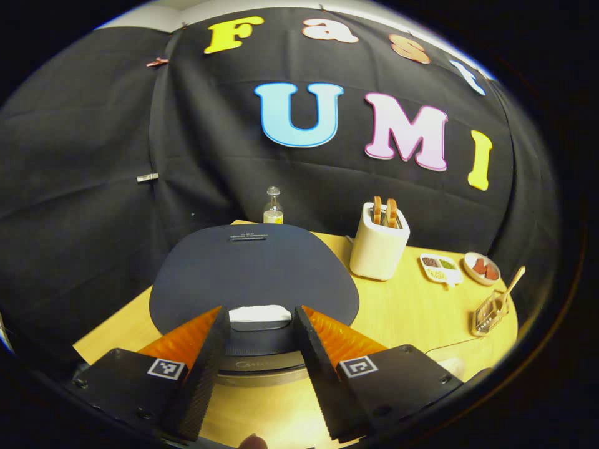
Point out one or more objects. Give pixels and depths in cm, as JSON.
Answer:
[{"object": "shut rice cooker", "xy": [253, 274], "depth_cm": 19.9}, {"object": "pale button", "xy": [260, 313], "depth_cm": 14.8}]

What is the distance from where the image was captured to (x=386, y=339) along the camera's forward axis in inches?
11.91

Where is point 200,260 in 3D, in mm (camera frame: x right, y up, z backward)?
(-113, -47, -209)

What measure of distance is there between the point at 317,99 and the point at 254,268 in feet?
2.289

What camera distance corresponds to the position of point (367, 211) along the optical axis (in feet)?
1.781

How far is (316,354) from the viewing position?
85 mm

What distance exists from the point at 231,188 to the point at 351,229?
51.0 cm

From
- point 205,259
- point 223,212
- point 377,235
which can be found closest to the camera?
point 205,259

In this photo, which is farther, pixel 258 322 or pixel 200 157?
pixel 200 157

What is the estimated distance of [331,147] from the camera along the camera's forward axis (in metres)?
0.671

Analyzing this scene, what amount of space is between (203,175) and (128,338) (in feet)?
2.423

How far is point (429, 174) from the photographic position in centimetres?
64.0

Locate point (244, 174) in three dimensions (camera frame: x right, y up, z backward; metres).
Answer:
(-0.208, 0.219, -0.737)

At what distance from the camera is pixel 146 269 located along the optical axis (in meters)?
0.686

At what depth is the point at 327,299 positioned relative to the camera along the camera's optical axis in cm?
17.9

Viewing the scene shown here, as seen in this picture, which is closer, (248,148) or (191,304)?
(191,304)

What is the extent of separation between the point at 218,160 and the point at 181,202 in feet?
0.921

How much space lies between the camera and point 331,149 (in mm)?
675
